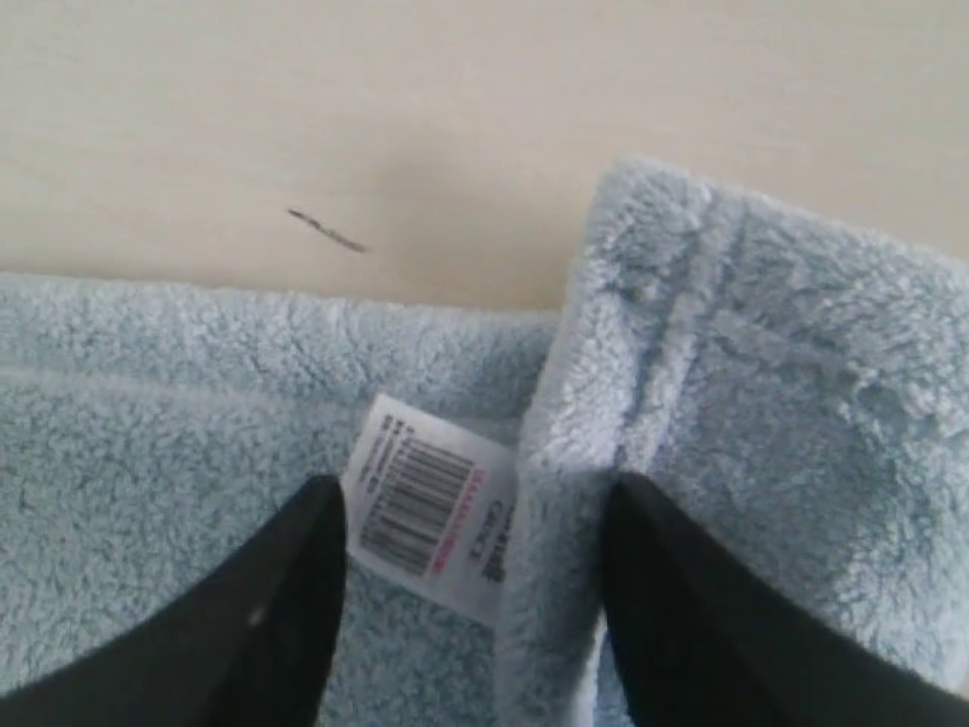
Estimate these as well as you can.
(1) Could you tell me how far to the left or right the towel @ (152, 455) is from the fingers?
a: right 6.1 centimetres
b: left 6.1 centimetres
Solution: b
(2) The small dark scratch @ (326, 232), left of the hand or right of it?
a: right
b: left
Solution: b
(3) Say whether I should move up or down, in my camera's view, to point at the small dark scratch @ (326, 232).
a: down
b: up
Solution: b
(4) How deep is the small dark scratch @ (326, 232) relative to the fingertips, in the gripper's pointing direction?
a: 4.1 centimetres
b: 6.4 centimetres
Solution: a
